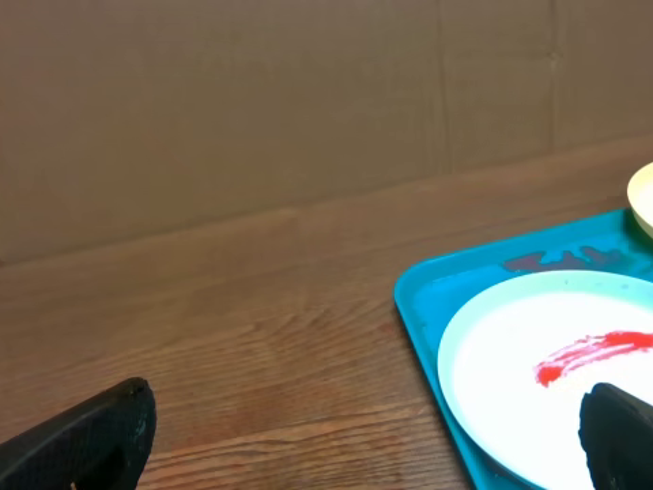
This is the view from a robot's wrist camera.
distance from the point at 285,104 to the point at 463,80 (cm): 23
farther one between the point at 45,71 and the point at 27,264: point at 27,264
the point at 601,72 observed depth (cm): 55
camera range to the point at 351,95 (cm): 57
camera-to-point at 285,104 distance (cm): 57
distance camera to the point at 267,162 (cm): 61
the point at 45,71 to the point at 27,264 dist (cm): 26
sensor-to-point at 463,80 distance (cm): 56
